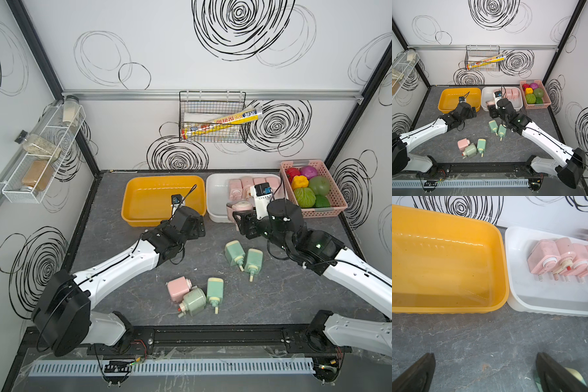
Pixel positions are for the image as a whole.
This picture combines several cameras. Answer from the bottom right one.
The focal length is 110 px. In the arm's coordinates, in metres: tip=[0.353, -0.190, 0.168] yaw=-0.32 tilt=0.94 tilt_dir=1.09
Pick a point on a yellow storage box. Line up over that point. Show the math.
Yellow storage box: at (414, 264)
Where the gripper would land: (468, 353)
Error right in the image ≈ -0.155 m
Error up in the image ≈ 0.198 m
Image right, in the arm's axes = (cos(yaw), sin(yaw)) = (cos(-0.32), sin(-0.32)) = (0.949, -0.315)
Image up, in the arm's axes = (-sin(yaw), cos(yaw)) = (0.315, 0.949)
Move = error right · image right + error up · image up = -0.155 · (0.949, -0.315) + 0.198 · (0.315, 0.949) = (-0.085, 0.237) m
New position = tip + move = (0.353, -0.190) + (-0.085, 0.237) = (0.268, 0.047) m
Length of the move = √((-0.085)² + 0.237²) = 0.252 m
Lined up before the move (within 0.02 m)? 0.252 ≥ 0.02, so no
